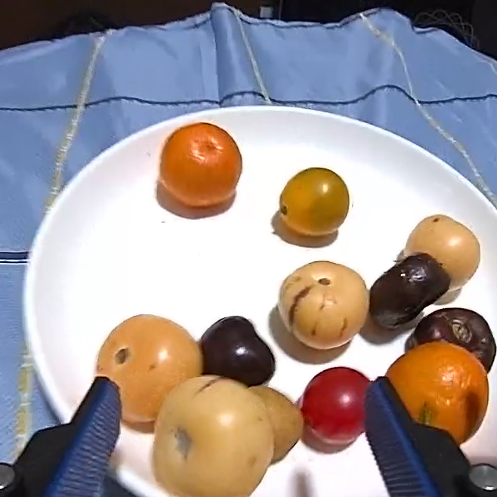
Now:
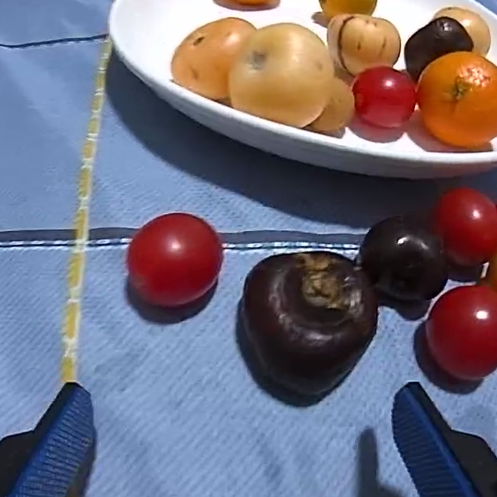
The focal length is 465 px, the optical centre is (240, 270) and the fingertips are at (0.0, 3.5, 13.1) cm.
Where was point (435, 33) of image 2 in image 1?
[406, 283]
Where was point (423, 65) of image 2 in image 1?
[391, 326]
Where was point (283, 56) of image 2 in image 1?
[211, 448]
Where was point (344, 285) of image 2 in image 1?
out of view
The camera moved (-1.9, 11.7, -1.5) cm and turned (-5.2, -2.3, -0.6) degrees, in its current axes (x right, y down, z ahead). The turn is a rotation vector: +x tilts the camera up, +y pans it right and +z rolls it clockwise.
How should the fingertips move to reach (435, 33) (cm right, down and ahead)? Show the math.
Same point in image 1: (406, 283)
Lens distortion: too large to triangulate
Depth ~ 20.4 cm
Right of the camera ~ 10.1 cm
Down from the camera ~ -12.3 cm
From the fingertips = (right, down, depth) - fingertips = (10.1, -12.3, 20.4) - (0.0, 3.5, 13.1) = (10.1, -15.8, 7.3) cm
If I closed now, would that point be between the fingertips? no
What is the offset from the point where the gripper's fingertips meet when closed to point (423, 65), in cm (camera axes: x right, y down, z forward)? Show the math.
Same point in image 1: (391, 326)
Lens distortion: too large to triangulate
Depth ~ 21.7 cm
Right of the camera ~ 9.7 cm
Down from the camera ~ -10.9 cm
From the fingertips = (right, down, depth) - fingertips = (9.7, -10.9, 21.7) - (0.0, 3.5, 13.1) = (9.7, -14.4, 8.6) cm
If I closed now, would that point be between the fingertips? no
